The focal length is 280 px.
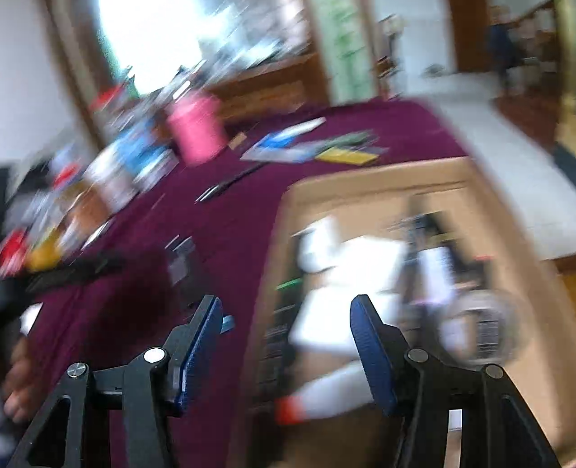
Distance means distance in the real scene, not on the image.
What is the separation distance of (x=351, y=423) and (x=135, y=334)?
22.5 centimetres

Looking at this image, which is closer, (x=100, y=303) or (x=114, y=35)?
(x=100, y=303)

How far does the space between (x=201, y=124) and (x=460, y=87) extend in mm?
3904

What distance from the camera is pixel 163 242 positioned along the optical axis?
1.175ft

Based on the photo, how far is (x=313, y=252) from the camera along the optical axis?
236 mm

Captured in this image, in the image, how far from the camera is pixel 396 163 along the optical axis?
36.0cm

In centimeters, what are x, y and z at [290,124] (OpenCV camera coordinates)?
(0.6, -23.8, 57.1)

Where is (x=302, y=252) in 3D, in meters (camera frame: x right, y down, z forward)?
(0.013, 0.017, 0.250)

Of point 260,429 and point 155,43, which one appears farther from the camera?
point 155,43

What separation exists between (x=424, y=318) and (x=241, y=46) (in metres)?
1.38

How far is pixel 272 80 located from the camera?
1.07 metres

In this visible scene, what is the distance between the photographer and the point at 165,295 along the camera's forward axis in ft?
0.92

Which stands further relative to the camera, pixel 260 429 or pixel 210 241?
pixel 210 241

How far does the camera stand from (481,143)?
1713mm

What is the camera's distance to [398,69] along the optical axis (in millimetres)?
2598

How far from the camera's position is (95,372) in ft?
0.21

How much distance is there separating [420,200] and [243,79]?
106.6 centimetres
